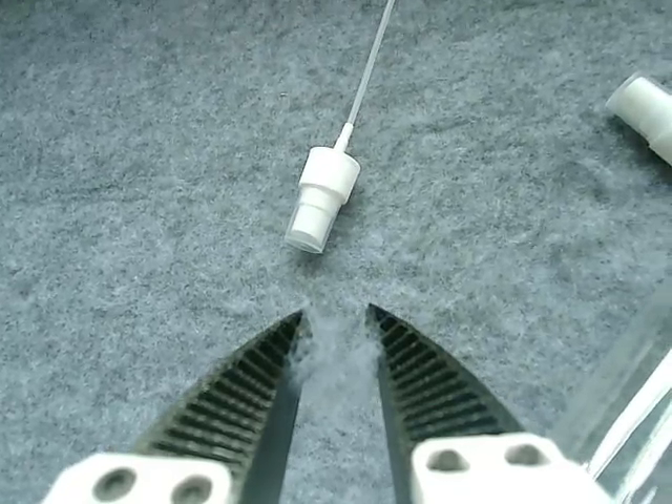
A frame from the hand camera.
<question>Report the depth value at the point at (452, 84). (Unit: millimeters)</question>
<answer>about 221 millimeters</answer>
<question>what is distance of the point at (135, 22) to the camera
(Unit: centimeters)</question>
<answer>about 26.6 centimeters</answer>
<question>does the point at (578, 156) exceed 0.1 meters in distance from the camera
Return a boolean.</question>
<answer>true</answer>
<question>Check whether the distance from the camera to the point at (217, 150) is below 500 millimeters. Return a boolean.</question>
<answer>true</answer>
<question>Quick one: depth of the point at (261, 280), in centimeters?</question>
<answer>about 20.6 centimeters</answer>
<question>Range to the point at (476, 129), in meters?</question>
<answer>about 0.212 meters</answer>
